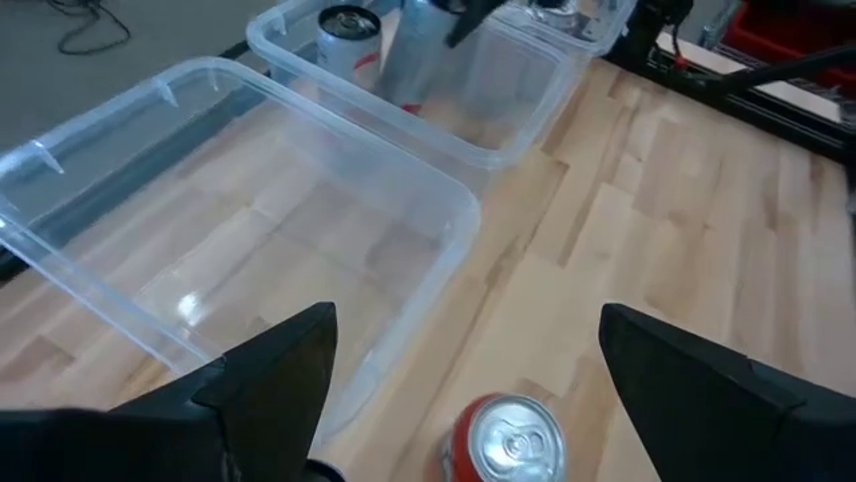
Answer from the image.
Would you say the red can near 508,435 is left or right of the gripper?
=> Right.
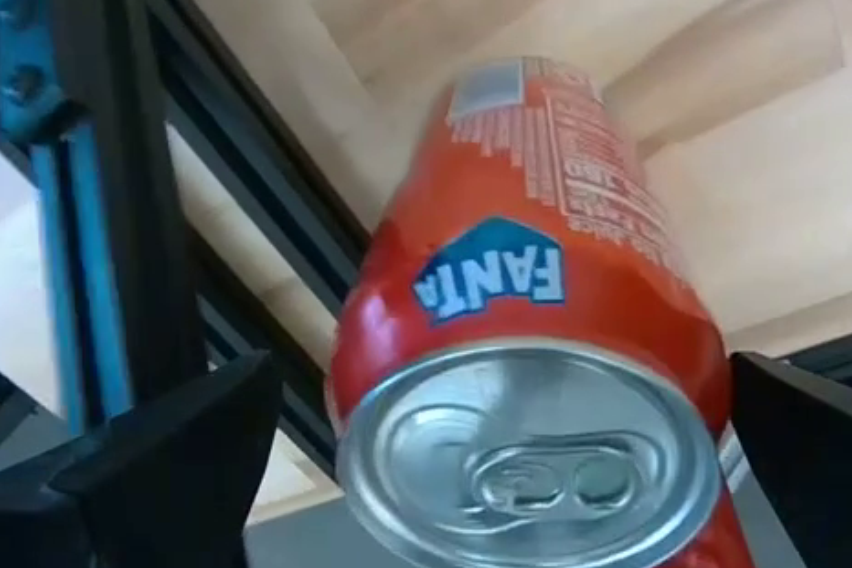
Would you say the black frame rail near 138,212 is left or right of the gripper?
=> Left.
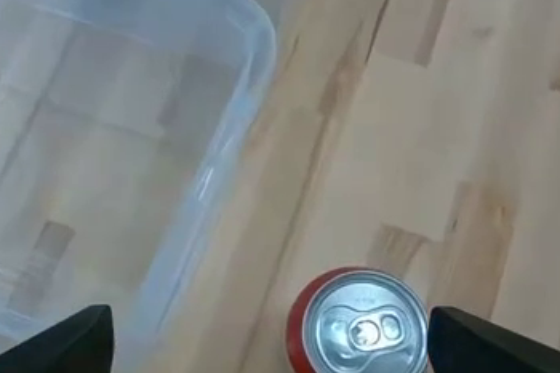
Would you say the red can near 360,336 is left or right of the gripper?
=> Right.
